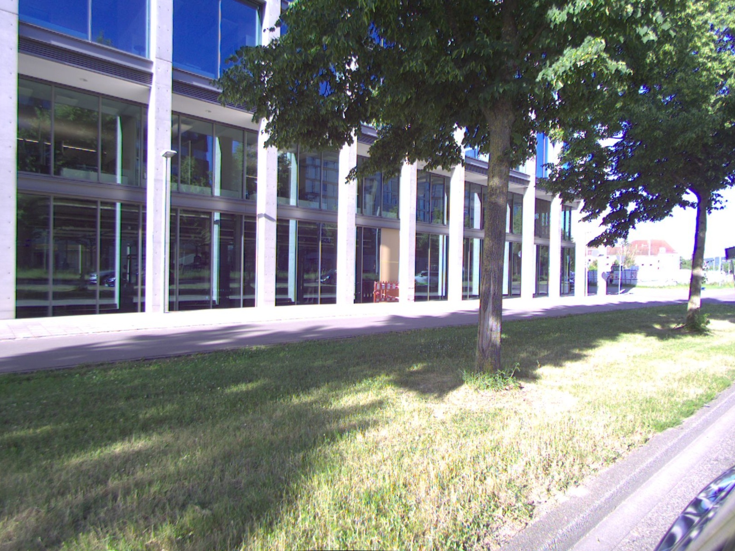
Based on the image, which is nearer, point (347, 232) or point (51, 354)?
point (51, 354)

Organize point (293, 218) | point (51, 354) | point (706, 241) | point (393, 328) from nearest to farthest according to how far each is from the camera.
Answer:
1. point (51, 354)
2. point (393, 328)
3. point (706, 241)
4. point (293, 218)

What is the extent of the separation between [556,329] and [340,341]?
5.77m

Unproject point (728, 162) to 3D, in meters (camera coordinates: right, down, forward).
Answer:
(9.29, -2.80, 12.22)

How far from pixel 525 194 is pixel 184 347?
25106 mm

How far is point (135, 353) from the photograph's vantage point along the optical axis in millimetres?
7573

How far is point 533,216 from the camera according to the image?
2846cm

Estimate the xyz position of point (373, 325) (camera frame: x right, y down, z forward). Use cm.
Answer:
(15, 125, 1202)

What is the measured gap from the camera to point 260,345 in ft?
28.8

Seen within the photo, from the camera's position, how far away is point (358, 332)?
35.6 ft

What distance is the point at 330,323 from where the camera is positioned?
12.1m

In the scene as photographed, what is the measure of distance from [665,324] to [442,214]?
13.6 metres

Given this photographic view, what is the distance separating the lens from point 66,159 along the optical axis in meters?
22.6

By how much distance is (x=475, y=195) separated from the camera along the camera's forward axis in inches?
1235

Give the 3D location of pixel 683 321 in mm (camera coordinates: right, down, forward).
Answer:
(9785, 1368, 14687)

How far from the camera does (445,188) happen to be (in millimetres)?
25740

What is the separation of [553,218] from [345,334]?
25.0 m

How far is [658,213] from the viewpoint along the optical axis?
598 inches

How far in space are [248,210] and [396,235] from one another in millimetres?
8419

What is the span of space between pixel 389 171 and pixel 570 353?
14.8ft

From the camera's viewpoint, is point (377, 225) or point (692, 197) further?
point (377, 225)

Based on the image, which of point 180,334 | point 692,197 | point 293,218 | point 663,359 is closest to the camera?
point 663,359
